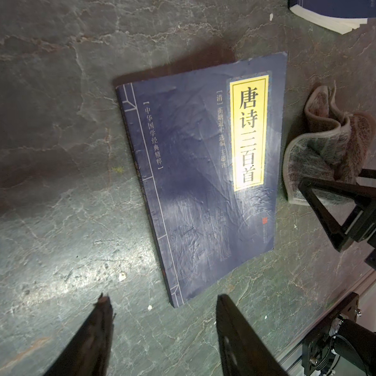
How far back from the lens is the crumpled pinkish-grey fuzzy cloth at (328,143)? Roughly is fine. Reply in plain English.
It's 254 mm away.

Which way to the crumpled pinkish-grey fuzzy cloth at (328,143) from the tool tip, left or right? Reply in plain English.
Should be right.

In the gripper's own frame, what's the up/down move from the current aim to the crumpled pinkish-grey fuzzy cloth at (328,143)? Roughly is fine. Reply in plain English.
Roughly 17 mm up.

